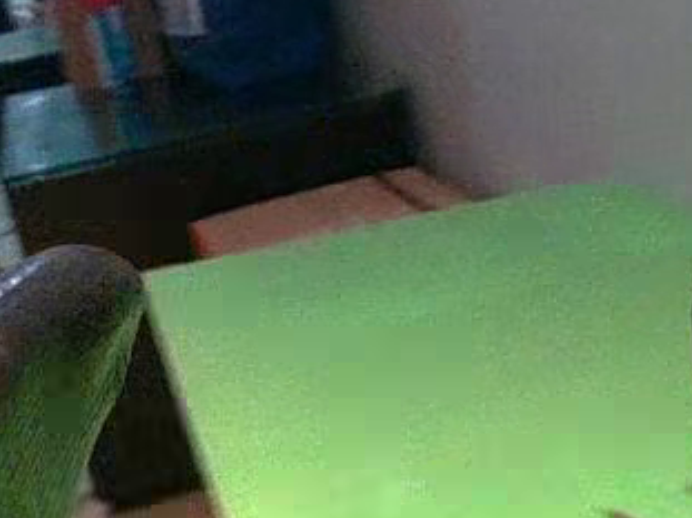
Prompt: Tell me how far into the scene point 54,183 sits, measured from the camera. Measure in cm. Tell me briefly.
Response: The estimated depth of point 54,183 from the camera is 104.5 cm.

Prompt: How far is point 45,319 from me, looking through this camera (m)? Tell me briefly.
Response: Point 45,319 sits 0.082 m from the camera.

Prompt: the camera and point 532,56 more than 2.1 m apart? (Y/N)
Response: N

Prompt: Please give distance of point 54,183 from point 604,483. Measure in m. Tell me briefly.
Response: A string stretched from point 54,183 to point 604,483 would measure 0.773 m.

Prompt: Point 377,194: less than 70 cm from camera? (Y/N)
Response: N

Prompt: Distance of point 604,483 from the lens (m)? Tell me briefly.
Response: The camera is separated from point 604,483 by 0.462 m.

